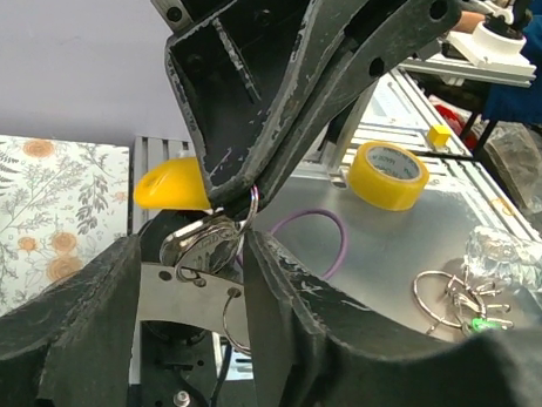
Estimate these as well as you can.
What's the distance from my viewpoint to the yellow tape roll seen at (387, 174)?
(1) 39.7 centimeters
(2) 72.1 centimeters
(2) 72.1 centimeters
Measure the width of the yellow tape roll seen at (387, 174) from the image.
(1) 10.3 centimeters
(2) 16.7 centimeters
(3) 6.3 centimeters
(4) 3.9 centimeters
(1) 10.3 centimeters
